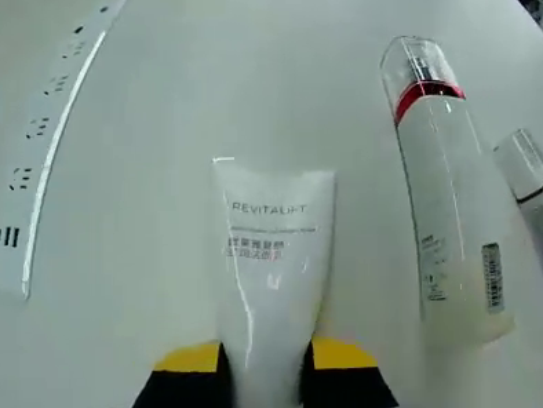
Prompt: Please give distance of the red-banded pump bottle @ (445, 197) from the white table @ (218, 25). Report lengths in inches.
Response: 7.5 inches

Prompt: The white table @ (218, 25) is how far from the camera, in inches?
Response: 7.4 inches

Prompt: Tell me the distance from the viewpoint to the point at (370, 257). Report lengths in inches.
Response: 5.4 inches

